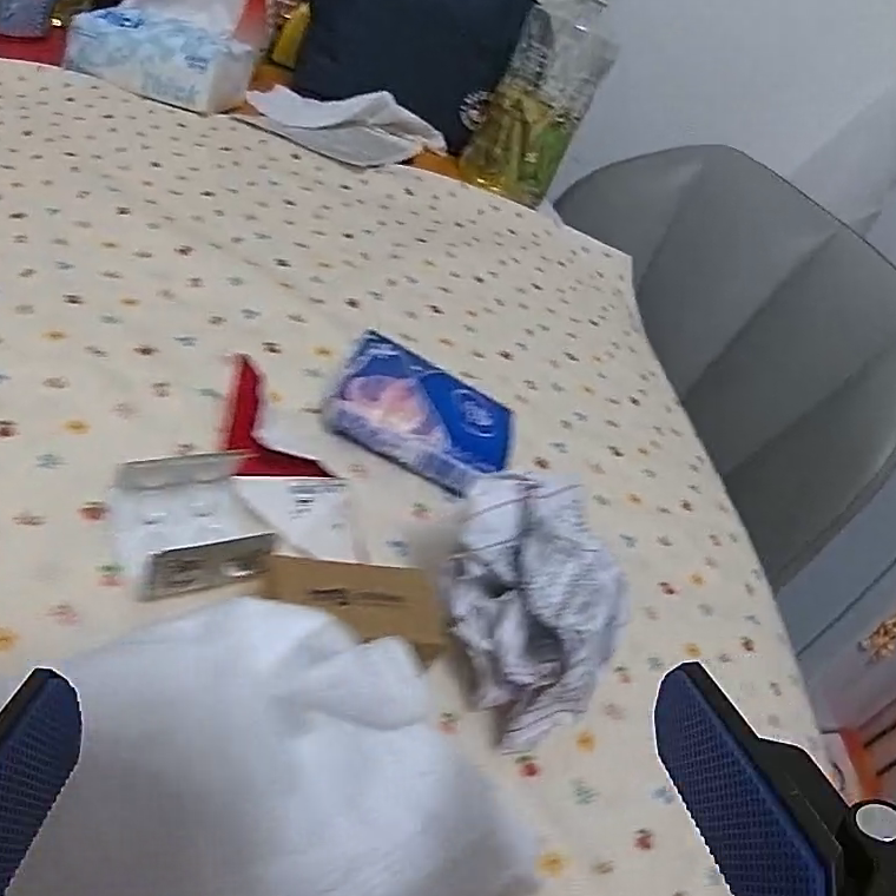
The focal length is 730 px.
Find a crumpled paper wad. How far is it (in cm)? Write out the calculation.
Pixel: (537, 595)
Edges: (489, 475), (578, 715)
Apparent size = √((578 − 489)² + (715 − 475)²) = 256 px
Actual size ≈ 7.6 cm
Distance from the camera = focal length × actual size ÷ apparent size = 730 × 7.6 ÷ 256 = 21.7 cm
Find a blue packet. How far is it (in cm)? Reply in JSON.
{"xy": [419, 413], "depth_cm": 27.9}
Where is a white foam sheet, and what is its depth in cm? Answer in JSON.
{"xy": [301, 825], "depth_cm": 13.2}
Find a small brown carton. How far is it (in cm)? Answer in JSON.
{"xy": [360, 595], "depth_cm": 18.7}
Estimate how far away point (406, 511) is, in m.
0.267
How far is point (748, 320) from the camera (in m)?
0.690
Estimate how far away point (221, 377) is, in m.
0.283
